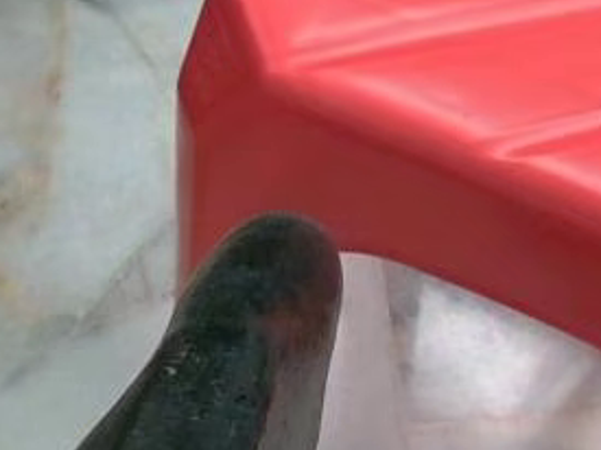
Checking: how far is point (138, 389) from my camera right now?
Maybe 6.9 cm.
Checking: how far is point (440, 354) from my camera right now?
Maybe 68.7 cm.
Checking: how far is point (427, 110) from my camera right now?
Maybe 25.8 cm.
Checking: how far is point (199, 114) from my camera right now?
Maybe 30.3 cm.
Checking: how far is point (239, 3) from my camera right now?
Maybe 28.5 cm.
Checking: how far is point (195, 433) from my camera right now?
Maybe 6.3 cm.
